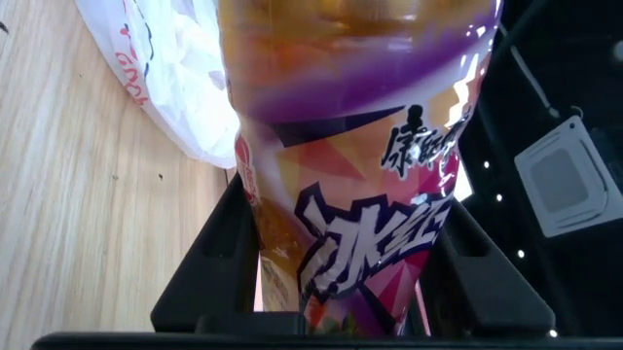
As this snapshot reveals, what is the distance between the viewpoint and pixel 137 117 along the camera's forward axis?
220 millimetres

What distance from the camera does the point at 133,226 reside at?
0.20 metres

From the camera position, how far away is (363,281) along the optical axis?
79 mm

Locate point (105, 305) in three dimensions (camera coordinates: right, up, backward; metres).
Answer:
(-0.101, -0.065, -0.157)

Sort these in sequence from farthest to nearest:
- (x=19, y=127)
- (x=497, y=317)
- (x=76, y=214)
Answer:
(x=76, y=214) → (x=19, y=127) → (x=497, y=317)

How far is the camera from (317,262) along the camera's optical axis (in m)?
0.08

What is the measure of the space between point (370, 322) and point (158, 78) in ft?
0.53

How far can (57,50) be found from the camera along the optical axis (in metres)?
0.15

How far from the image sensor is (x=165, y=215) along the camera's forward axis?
0.25m

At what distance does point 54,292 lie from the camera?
0.13m

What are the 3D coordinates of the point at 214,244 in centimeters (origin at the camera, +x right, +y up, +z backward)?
(-2.6, -1.8, -8.5)

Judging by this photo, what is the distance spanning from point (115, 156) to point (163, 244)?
0.08 metres

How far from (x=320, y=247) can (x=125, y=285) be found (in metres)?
0.15

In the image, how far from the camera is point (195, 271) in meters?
0.07

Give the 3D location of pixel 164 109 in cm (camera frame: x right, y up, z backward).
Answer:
(-8.0, 3.6, -17.4)

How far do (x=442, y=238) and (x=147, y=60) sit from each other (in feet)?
0.55

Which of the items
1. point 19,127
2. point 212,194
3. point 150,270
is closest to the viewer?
point 19,127

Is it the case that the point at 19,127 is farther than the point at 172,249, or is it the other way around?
the point at 172,249

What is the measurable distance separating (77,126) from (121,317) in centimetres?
10.1

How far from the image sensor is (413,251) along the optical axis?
0.256 ft

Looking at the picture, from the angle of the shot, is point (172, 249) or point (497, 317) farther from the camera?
point (172, 249)

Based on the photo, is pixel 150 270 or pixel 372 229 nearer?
pixel 372 229
